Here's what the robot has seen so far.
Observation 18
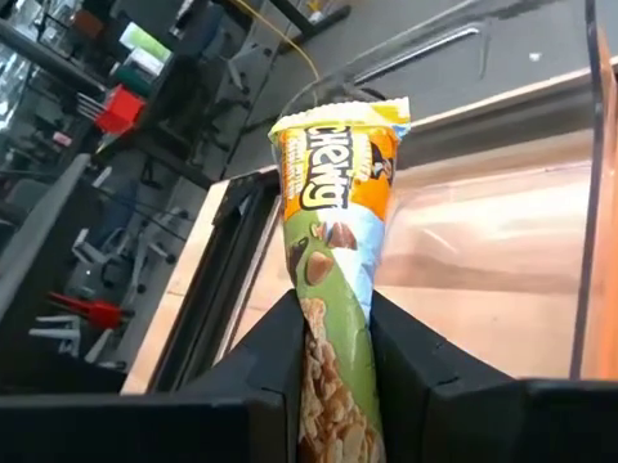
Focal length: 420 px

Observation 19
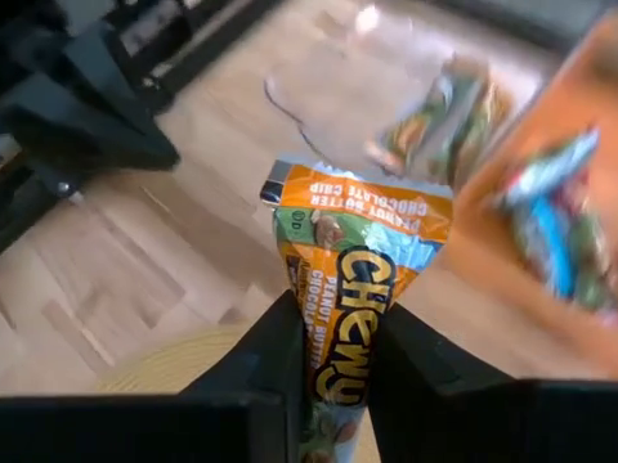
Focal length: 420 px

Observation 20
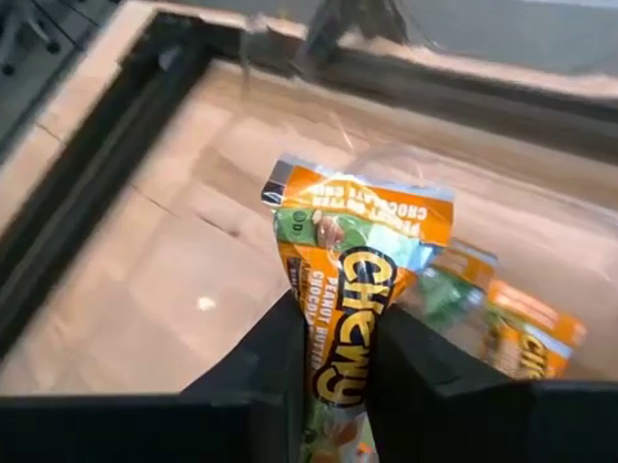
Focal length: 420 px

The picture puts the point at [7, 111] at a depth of 2.295 m.
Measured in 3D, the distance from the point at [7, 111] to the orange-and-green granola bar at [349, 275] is 2.900 m.
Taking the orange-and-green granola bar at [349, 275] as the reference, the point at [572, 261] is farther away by 0.095 m.
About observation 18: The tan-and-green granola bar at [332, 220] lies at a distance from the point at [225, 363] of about 0.043 m.
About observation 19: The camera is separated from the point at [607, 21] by 0.355 m.
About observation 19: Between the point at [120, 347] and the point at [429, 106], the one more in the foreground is the point at [120, 347].
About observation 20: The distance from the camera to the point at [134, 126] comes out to 0.320 m.
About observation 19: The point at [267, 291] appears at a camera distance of 0.356 m.
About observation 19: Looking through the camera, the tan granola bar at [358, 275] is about 0.087 m away.
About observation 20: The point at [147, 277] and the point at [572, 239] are 0.237 m apart.
